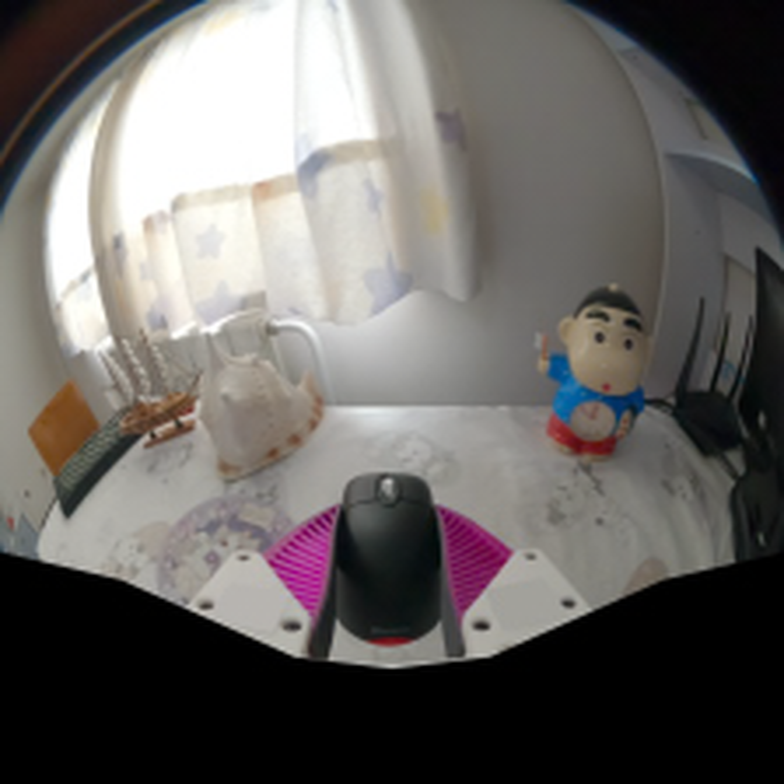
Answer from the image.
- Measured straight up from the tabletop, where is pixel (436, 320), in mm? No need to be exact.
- 56 mm
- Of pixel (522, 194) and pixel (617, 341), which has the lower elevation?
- pixel (617, 341)
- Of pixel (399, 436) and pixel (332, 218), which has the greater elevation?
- pixel (332, 218)
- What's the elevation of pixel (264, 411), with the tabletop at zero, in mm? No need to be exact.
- 78 mm
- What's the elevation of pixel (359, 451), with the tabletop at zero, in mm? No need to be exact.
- 0 mm
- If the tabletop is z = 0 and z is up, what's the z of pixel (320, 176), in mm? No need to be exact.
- 386 mm
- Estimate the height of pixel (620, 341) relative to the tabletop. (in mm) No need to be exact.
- 183 mm
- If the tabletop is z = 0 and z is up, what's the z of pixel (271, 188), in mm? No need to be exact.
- 394 mm
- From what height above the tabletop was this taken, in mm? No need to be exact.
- 306 mm
